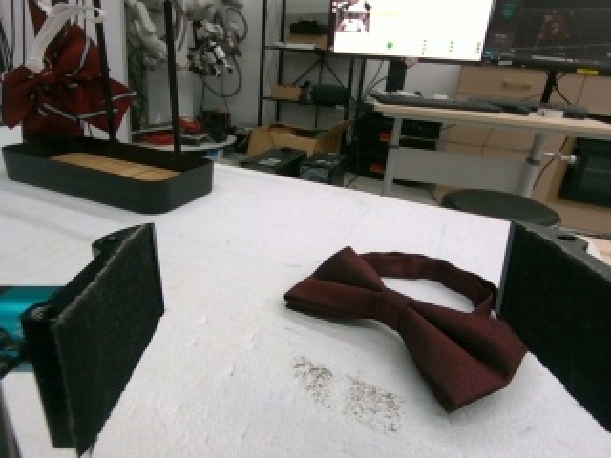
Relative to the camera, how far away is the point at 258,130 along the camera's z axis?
9.165ft

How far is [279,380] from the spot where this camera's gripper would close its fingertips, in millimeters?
94

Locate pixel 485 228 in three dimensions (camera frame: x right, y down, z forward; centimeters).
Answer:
(16.5, -0.1, 38.8)

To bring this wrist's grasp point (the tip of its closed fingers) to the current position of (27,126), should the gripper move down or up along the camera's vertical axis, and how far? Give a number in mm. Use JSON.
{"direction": "up", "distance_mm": 117}

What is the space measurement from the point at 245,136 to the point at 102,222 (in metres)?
3.011

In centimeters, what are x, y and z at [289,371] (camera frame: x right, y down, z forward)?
(-0.8, 6.5, 18.9)

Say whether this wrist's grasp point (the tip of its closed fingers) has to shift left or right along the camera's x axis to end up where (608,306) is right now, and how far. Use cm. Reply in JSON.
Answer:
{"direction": "right", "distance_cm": 4.7}

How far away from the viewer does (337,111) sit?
317.7cm

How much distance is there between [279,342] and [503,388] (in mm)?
105

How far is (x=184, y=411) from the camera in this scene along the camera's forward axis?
0.531ft

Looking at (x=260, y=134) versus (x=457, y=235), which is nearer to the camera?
(x=457, y=235)

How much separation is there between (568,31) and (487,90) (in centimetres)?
73.5

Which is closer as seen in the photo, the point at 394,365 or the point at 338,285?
the point at 394,365

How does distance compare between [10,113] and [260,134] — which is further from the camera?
[260,134]

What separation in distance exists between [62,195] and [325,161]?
1597mm

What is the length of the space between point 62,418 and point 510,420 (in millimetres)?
175

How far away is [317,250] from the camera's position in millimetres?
309

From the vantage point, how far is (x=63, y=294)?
0.063 m

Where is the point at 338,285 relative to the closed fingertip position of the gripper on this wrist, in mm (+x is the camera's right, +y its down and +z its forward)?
(15, 25, 119)

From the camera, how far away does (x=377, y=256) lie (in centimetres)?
27.9

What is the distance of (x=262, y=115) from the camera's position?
3337mm

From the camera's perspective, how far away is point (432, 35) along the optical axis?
5.270ft

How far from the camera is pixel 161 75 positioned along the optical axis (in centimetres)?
275.7

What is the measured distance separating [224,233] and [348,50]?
60.70 inches

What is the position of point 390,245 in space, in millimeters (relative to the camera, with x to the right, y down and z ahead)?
(67, 13, 331)

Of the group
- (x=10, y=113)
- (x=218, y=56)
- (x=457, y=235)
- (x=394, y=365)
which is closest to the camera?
(x=394, y=365)

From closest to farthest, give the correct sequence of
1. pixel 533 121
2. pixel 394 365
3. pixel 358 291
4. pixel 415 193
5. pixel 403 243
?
pixel 394 365 → pixel 358 291 → pixel 403 243 → pixel 533 121 → pixel 415 193
